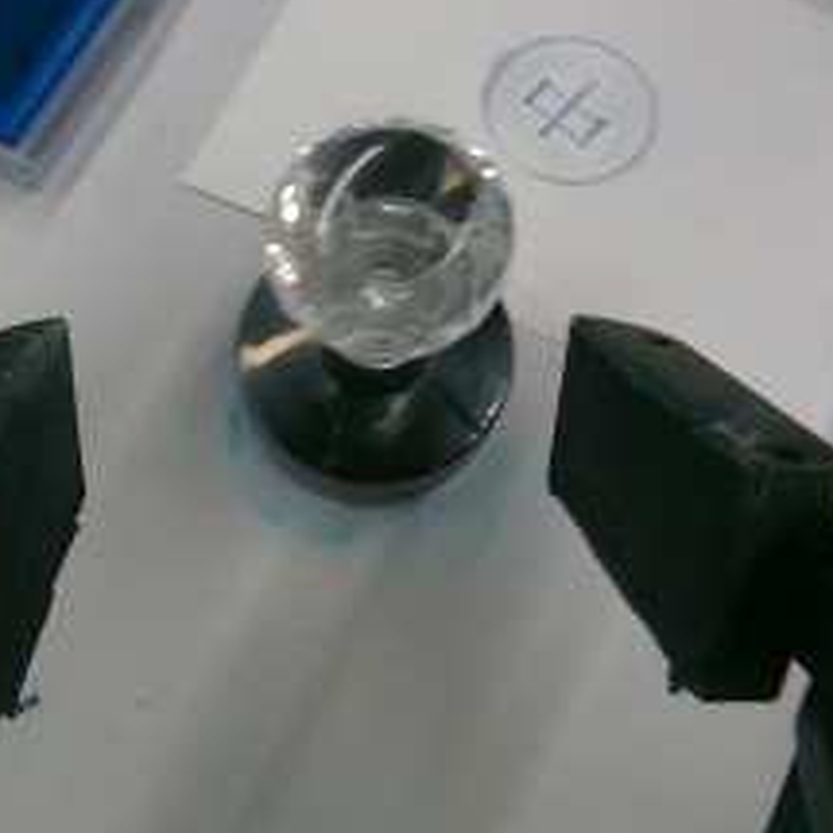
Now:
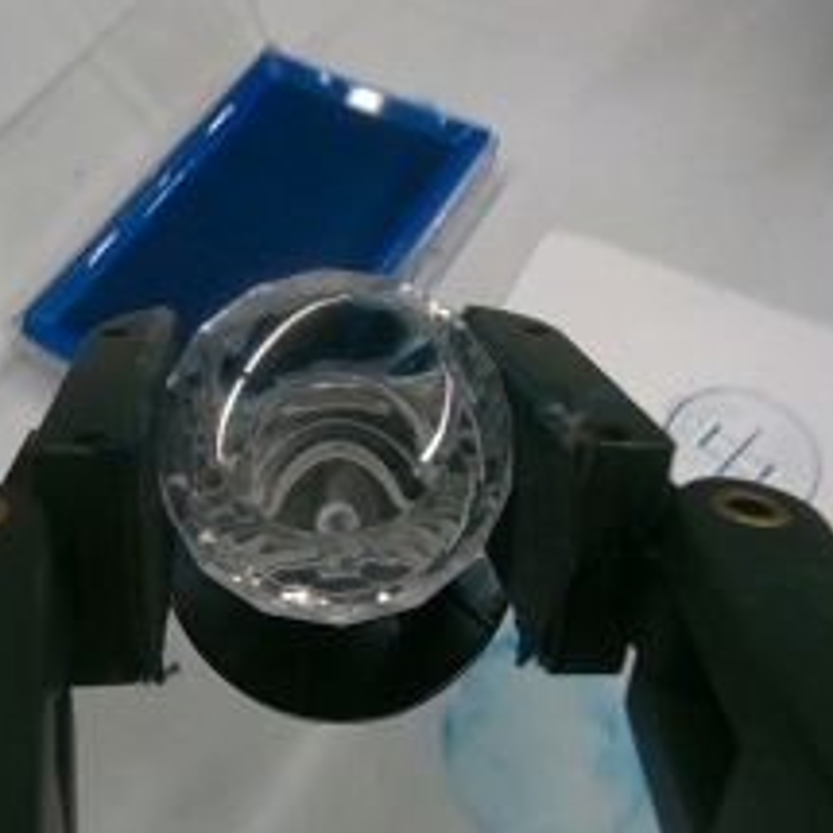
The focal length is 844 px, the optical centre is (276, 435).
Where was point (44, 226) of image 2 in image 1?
out of view
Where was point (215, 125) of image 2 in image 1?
out of view
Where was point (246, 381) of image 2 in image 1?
moved
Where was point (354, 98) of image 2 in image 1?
out of view
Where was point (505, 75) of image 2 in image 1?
out of view
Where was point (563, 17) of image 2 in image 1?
out of view
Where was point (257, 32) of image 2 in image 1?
out of view
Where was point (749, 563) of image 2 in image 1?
on the gripper
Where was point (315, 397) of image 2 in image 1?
moved
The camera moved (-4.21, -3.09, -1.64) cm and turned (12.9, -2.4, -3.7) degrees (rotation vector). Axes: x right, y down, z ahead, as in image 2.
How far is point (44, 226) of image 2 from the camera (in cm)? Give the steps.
Same point in image 1: out of view, so can't triangulate
Depth by eye ≈ 27.7 cm
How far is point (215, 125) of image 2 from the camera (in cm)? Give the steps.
Same point in image 1: out of view, so can't triangulate
Depth by eye ≈ 27.0 cm
